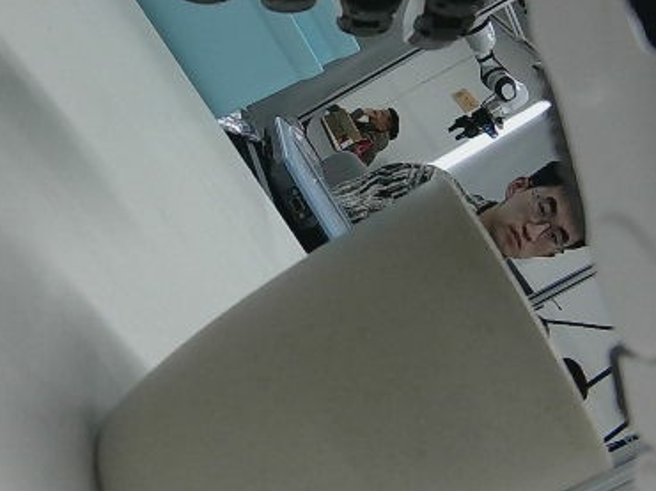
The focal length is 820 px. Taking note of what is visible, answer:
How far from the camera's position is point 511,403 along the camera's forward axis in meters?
0.168

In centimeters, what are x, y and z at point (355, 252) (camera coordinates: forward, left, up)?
(18.7, -0.6, -0.2)

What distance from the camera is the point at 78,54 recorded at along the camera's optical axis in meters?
0.365

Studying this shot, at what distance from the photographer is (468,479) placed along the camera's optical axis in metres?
0.174

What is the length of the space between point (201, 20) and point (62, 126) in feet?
0.983

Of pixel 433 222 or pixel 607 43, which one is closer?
pixel 607 43

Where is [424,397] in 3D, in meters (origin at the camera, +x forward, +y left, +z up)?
(0.169, -0.019, -0.031)

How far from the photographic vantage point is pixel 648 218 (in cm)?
8.7

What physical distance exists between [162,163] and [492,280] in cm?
26.9

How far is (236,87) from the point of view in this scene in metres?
0.607

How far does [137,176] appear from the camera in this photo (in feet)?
1.173

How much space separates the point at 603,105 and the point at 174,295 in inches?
10.29

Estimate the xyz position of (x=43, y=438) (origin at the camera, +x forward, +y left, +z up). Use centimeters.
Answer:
(18.8, 6.5, -4.4)

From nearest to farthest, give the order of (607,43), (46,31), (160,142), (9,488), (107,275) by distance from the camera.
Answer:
(607,43) → (9,488) → (107,275) → (46,31) → (160,142)

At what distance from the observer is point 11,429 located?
0.585 feet

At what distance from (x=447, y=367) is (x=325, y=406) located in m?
0.027

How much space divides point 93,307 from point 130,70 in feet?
0.738

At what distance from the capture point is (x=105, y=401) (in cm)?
22.6

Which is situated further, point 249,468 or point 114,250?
point 114,250

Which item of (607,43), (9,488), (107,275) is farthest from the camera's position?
(107,275)

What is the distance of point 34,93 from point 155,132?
0.134 metres

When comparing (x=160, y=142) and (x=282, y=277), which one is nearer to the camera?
(x=282, y=277)

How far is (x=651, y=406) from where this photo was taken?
109mm
